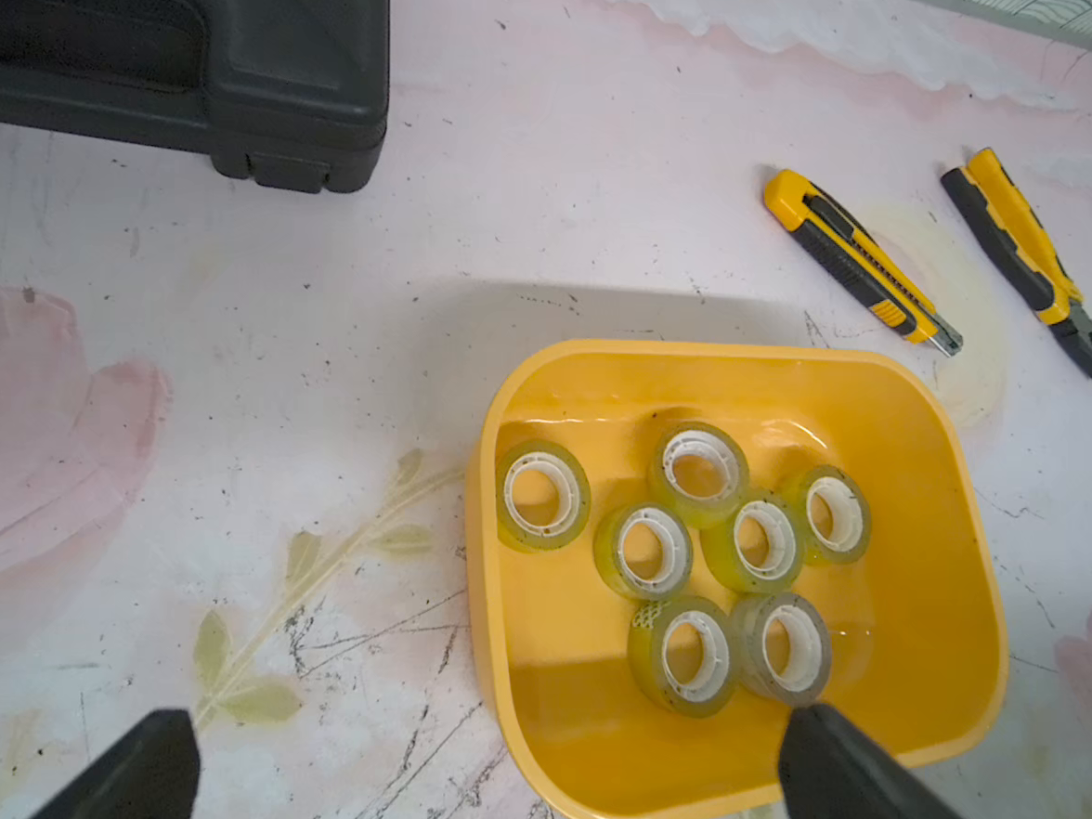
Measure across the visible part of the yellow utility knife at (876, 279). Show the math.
Physical size ≈ 15.8 cm
Opposite edges: (773, 179), (954, 354)
Size in the image = √((954 - 773)² + (354 - 179)²) = 252 px
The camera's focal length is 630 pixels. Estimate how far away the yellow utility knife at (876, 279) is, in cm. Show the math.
Depth = focal length · physical size / size in the image = 630 · 15.8 / 252 = 39.5 cm
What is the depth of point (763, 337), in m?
0.363
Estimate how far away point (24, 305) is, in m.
0.249
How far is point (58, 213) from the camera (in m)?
0.262
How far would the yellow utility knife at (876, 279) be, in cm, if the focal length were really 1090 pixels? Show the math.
Depth = focal length · physical size / size in the image = 1090 · 15.8 / 252 = 68.3 cm
